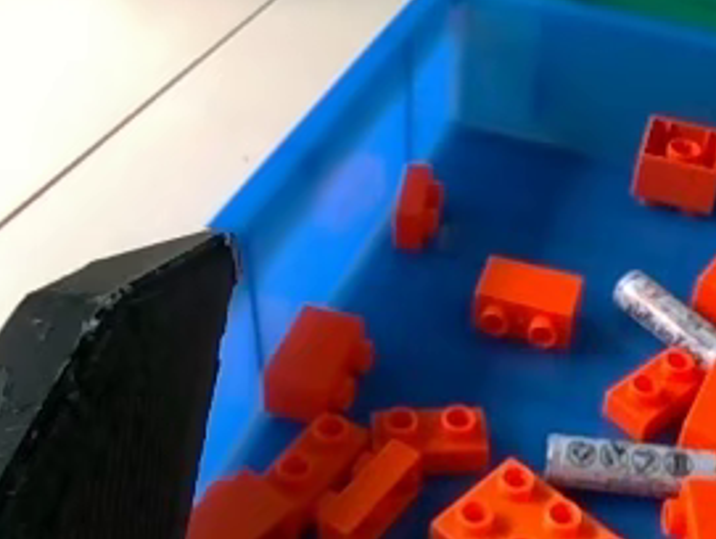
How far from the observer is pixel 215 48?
446 mm

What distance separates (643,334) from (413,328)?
69 millimetres

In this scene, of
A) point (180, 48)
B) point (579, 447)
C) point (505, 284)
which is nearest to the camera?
point (579, 447)

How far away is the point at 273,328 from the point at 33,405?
0.210 metres

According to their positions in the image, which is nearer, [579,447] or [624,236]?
[579,447]

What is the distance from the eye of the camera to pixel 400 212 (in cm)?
32.7

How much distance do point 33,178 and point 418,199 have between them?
133 mm

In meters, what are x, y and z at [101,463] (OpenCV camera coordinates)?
(-0.017, 0.013, 0.073)

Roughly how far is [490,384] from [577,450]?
40 mm

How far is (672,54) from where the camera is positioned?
1.167ft

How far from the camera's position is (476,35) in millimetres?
376

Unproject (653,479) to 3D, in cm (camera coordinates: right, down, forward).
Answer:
(7.2, 5.1, 25.0)

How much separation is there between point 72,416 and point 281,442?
0.202 m

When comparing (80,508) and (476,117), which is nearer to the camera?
(80,508)

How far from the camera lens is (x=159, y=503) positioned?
3.25 inches

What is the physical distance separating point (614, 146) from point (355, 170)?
0.386 ft

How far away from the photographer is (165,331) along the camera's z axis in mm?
84

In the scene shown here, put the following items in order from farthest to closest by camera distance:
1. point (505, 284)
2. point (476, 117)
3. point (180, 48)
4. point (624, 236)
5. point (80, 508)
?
point (180, 48)
point (476, 117)
point (624, 236)
point (505, 284)
point (80, 508)

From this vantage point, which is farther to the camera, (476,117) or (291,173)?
(476,117)

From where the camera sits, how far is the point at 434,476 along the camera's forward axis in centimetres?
26.2

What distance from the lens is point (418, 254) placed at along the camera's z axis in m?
0.331

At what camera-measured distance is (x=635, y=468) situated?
252 mm

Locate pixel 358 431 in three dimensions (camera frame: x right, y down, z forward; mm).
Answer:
(1, 40, 260)
